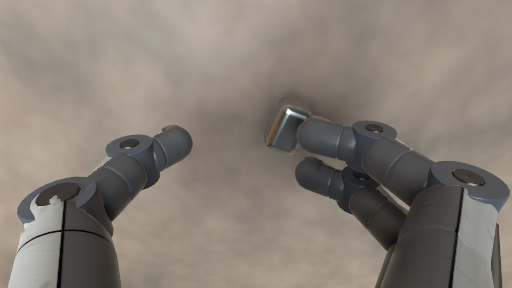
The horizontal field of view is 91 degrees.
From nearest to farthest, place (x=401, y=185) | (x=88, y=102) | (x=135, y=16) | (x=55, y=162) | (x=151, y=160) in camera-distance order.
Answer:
(x=401, y=185) < (x=151, y=160) < (x=135, y=16) < (x=88, y=102) < (x=55, y=162)

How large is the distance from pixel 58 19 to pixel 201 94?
0.088 m

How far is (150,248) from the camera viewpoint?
239 millimetres

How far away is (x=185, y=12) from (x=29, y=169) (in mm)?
173

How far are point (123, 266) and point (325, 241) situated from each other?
0.663 feet

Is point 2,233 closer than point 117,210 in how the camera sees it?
No

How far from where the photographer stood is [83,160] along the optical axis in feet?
0.622

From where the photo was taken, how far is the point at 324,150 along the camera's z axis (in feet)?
0.332

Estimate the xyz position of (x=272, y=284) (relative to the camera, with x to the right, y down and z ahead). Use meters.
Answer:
(0.018, 0.151, 0.268)

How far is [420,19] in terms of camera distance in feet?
0.469

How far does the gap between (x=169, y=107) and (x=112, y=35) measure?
5.2 centimetres

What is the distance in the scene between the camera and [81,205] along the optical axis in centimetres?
7.3

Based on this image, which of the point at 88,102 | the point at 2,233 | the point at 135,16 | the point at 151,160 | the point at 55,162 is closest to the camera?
the point at 151,160

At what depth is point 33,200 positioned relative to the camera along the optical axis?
0.074 m

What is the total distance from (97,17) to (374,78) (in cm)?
16.9

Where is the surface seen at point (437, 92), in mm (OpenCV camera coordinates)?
(119, -34, 164)

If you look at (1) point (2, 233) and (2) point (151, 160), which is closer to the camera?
(2) point (151, 160)

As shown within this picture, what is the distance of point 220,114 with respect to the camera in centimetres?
17.1

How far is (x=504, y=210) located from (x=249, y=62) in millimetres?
252

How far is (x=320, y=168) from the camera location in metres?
0.114

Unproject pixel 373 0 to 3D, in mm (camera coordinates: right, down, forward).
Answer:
(65, -79, 138)

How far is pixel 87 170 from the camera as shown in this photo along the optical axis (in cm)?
19.4

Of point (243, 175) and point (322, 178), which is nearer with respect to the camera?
point (322, 178)
